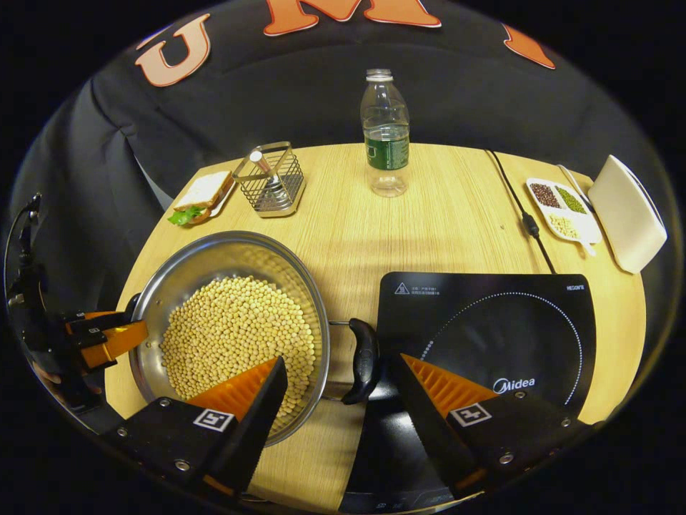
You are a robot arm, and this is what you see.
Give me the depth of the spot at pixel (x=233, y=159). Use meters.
Looks like 0.559 meters.
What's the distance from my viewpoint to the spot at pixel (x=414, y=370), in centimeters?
Roughly 11.8 centimeters.
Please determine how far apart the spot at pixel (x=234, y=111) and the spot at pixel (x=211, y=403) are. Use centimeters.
Somewhere around 62.4 centimeters.
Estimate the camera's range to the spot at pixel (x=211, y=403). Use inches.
About 2.9 inches from the camera.
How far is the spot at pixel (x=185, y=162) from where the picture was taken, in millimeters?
550 millimeters.
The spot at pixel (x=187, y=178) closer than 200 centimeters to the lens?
Yes.
